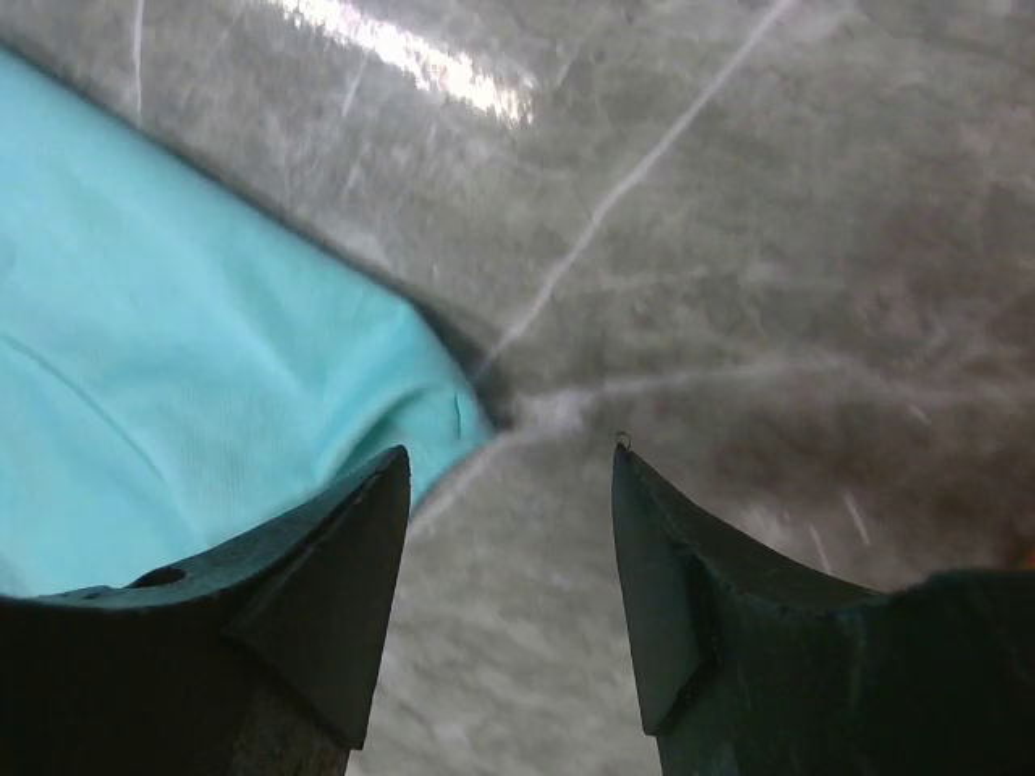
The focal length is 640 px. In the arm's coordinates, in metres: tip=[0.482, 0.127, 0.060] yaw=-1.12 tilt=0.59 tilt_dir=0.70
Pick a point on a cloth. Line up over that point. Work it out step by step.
Cloth: at (199, 367)
Where the gripper would land: (539, 401)
Gap right in the picture ≈ -0.106 m
Gap up in the picture ≈ 0.008 m
Picture right, in the arm's axes = (cos(yaw), sin(yaw)) = (cos(-1.12), sin(-1.12)) = (0.436, -0.900)
Picture up, in the arm's axes = (-sin(yaw), cos(yaw)) = (0.900, 0.436)
Move = gap right · picture right + gap up · picture up = -0.106 · (0.436, -0.900) + 0.008 · (0.900, 0.436) = (-0.039, 0.099) m
Target = tip + move = (0.482, 0.127) + (-0.039, 0.099) = (0.443, 0.226) m
Distance to move = √((-0.039)² + 0.099²) = 0.106 m
Lined up before the move (within 0.02 m)? 0.106 ≥ 0.02, so no
